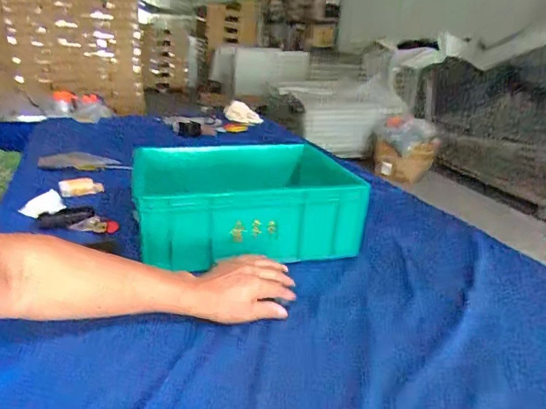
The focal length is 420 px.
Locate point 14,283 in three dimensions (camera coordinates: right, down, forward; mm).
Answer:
(-251, 76, 391)

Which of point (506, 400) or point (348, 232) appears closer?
point (506, 400)

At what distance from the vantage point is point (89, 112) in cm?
194.3

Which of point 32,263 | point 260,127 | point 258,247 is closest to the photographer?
point 32,263

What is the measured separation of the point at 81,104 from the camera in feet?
6.339

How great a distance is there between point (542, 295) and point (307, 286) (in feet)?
1.168

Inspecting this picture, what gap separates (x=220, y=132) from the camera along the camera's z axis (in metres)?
1.766

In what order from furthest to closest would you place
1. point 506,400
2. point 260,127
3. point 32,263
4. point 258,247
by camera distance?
point 260,127 → point 258,247 → point 506,400 → point 32,263

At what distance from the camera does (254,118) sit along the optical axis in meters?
1.915

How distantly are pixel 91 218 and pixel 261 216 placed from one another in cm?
36.8

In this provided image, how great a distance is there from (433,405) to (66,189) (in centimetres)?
90.8

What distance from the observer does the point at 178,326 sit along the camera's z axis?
53.6 cm

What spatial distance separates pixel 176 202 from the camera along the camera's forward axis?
66.0cm

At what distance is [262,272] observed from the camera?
0.592 metres

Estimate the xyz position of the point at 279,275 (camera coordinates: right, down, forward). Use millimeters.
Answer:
(9, 106, 621)

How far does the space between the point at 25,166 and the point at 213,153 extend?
34.63 inches

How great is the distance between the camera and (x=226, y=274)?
57.2 centimetres

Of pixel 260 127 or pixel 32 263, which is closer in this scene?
pixel 32 263

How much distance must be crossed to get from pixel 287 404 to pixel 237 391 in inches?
2.60

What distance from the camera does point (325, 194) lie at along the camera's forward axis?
2.390 feet

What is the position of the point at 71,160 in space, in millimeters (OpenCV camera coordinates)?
(-591, -130, 1194)

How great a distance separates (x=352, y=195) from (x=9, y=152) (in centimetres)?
136.2

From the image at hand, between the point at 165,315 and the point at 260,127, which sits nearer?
the point at 165,315
